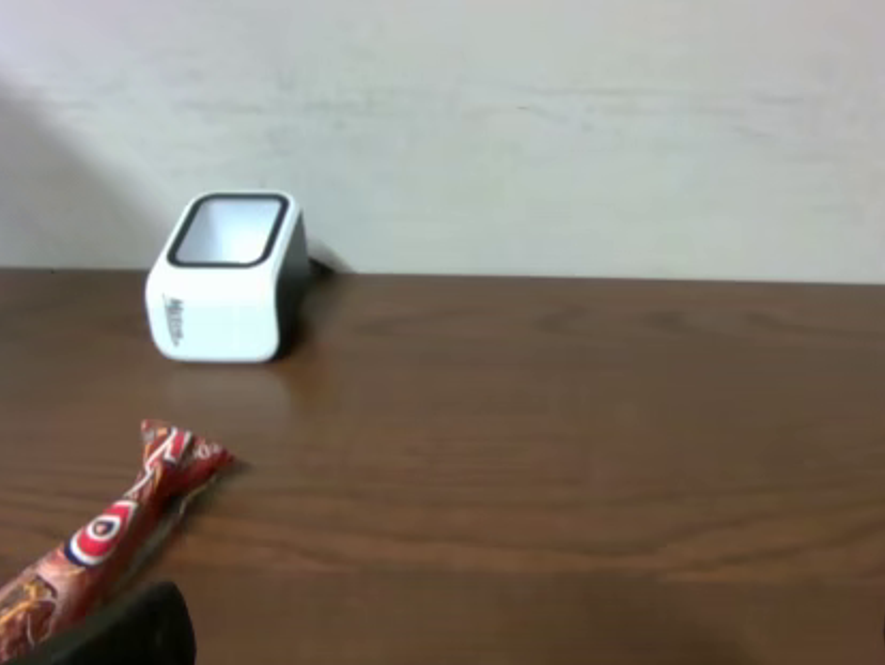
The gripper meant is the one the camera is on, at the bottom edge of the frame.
distance from fingertips to the red snack packet at <43, 601>	25.1 centimetres
